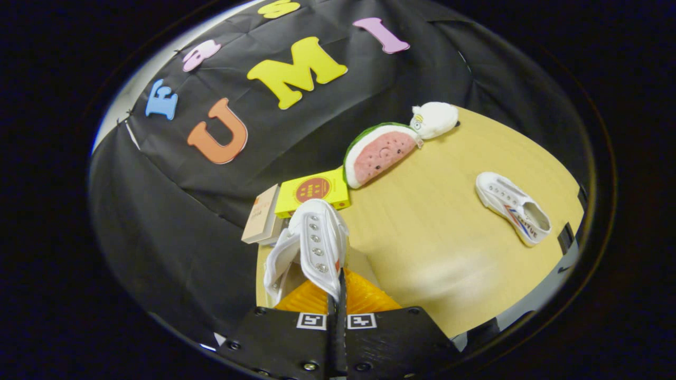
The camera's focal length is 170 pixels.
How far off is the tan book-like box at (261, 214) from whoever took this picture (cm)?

60.2 cm

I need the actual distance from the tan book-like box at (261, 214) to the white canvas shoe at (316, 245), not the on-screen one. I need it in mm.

559 mm

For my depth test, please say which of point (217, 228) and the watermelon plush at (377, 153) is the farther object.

point (217, 228)

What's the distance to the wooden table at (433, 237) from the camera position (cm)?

33.7 cm

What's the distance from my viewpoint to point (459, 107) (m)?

0.599 m

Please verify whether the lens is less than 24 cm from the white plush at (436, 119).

no

